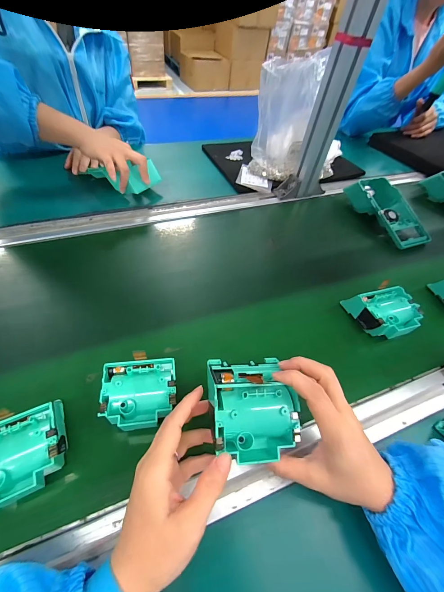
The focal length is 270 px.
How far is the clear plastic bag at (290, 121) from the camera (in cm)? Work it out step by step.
Edge pixels: (317, 51), (280, 181)
True size ≈ 28.1 cm
Size in the image = √((317 - 280)² + (181 - 51)²) = 135 px
Distance from the camera = focal length × true size / size in the image = 270 × 28.1 / 135 = 56.2 cm
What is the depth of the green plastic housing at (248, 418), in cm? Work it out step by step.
Edge pixels: (252, 362), (252, 464)
True size ≈ 8.9 cm
Size in the image = 464 - 362 = 102 px
Distance from the camera = focal length × true size / size in the image = 270 × 8.9 / 102 = 23.6 cm
